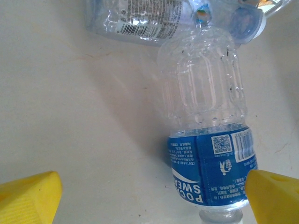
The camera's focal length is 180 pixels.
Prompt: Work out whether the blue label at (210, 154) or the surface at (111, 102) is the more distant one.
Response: surface at (111, 102)

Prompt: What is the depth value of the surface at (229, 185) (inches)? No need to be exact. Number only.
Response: 5

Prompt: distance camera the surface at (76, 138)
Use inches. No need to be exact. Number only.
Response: 5

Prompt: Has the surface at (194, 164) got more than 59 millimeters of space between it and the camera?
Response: Yep.

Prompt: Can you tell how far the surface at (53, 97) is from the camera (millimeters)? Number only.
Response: 126

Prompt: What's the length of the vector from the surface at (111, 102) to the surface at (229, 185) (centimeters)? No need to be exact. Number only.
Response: 10

